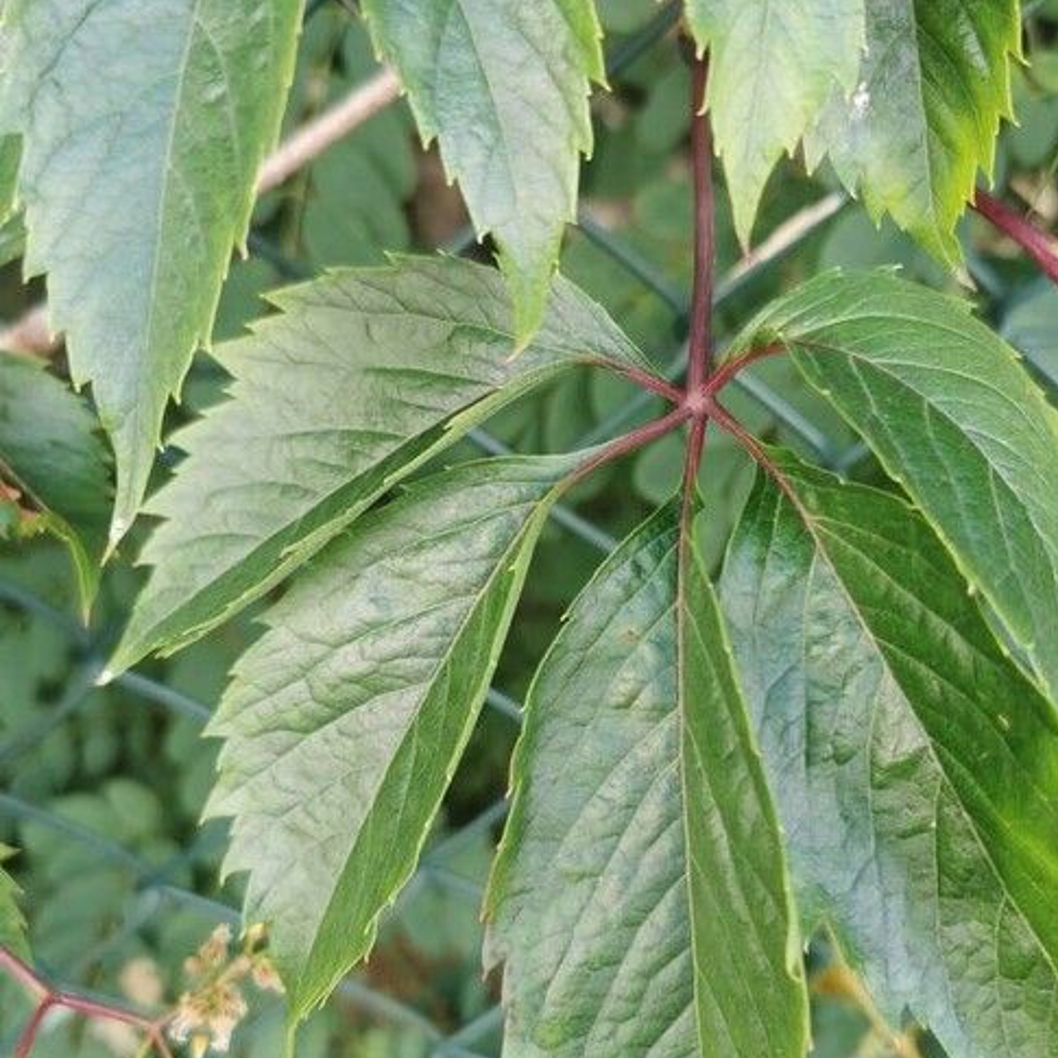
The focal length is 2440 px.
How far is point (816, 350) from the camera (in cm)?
29.9
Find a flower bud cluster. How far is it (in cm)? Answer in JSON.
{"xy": [221, 989], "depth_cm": 37.5}
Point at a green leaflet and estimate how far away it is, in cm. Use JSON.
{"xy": [945, 808], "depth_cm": 30.5}
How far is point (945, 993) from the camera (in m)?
0.306
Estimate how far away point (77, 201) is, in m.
0.256
